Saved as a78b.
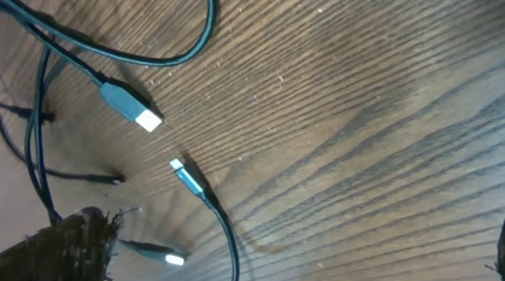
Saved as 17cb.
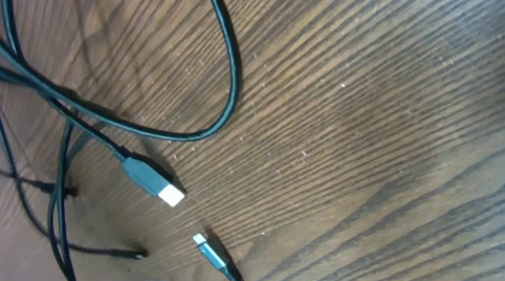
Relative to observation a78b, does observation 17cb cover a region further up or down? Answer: up
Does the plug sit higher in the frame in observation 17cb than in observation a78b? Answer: no
